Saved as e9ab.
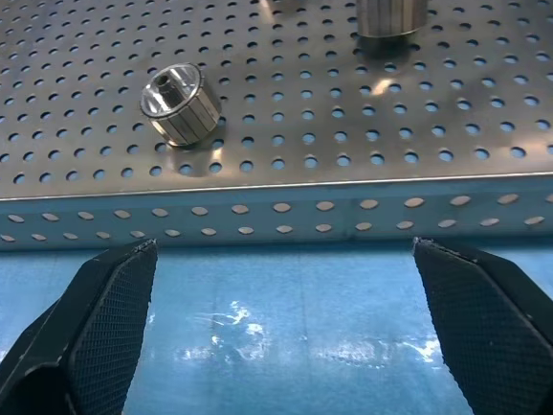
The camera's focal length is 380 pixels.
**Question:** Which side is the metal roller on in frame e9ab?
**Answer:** left

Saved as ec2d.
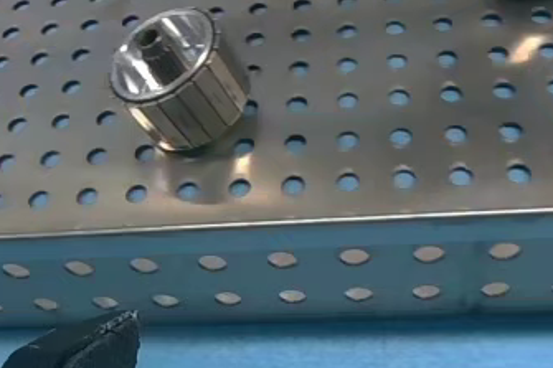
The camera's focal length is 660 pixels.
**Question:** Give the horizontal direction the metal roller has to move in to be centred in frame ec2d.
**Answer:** right

